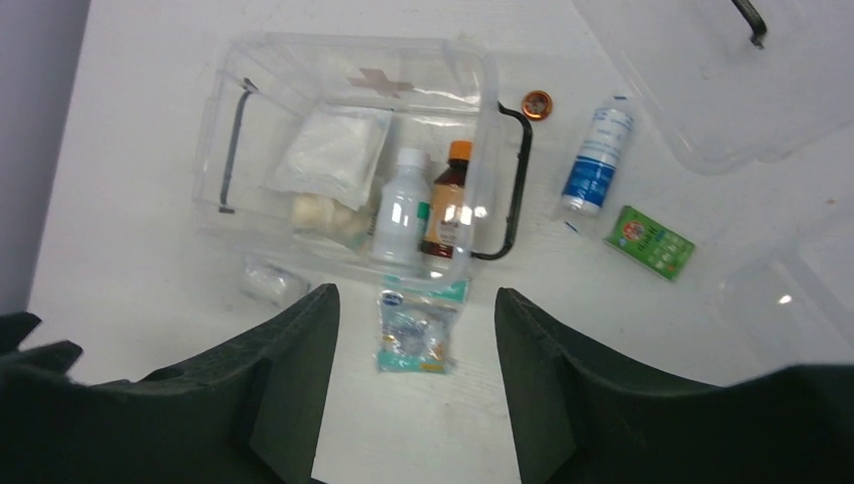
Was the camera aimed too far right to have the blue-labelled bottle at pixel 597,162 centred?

no

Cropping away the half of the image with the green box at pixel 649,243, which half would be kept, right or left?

left

